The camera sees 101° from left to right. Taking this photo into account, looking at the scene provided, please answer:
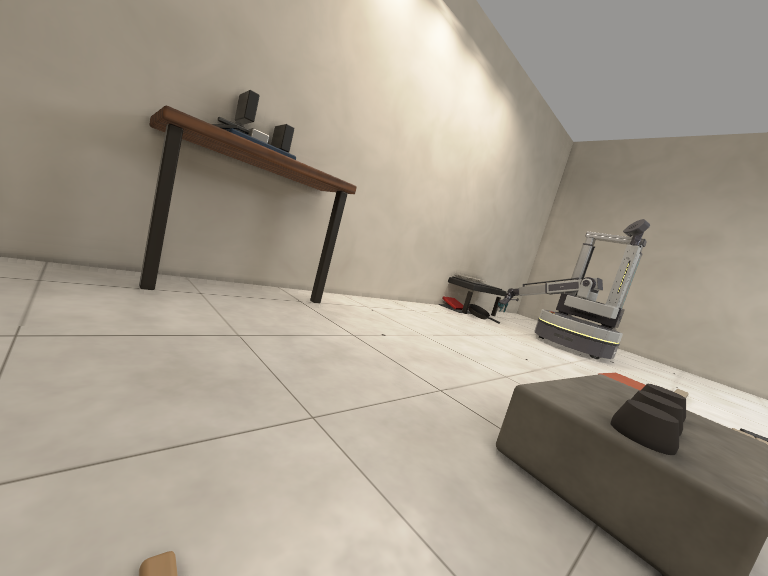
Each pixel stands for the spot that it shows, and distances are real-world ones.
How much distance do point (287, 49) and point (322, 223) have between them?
929 millimetres

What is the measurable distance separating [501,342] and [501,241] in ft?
6.04

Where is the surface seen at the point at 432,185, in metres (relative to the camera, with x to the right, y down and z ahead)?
(0.406, -0.858, 2.666)

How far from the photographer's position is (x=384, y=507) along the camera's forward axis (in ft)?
1.75

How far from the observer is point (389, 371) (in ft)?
3.69

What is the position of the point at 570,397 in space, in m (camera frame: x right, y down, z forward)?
(0.462, 0.271, 0.789)

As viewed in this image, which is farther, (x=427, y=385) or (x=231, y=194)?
(x=231, y=194)

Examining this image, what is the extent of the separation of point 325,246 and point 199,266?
661mm

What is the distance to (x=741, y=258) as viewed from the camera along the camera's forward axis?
305.1 cm

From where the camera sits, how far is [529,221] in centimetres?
400.5

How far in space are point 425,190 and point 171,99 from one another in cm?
176.8

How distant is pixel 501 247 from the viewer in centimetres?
371.6

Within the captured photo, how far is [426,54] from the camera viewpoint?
2.26m

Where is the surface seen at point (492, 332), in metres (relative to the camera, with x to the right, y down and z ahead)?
(0.840, 0.345, 2.467)

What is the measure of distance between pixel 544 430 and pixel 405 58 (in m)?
2.37

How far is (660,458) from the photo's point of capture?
1.897ft

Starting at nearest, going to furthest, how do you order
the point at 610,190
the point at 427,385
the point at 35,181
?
the point at 427,385 < the point at 35,181 < the point at 610,190

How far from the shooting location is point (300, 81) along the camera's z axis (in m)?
1.75

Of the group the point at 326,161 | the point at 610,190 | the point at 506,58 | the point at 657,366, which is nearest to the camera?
the point at 326,161

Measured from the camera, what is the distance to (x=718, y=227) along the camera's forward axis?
125.25 inches

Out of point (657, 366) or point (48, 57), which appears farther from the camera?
point (657, 366)

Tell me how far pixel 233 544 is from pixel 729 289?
4448 mm

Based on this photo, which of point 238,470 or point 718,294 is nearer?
point 238,470
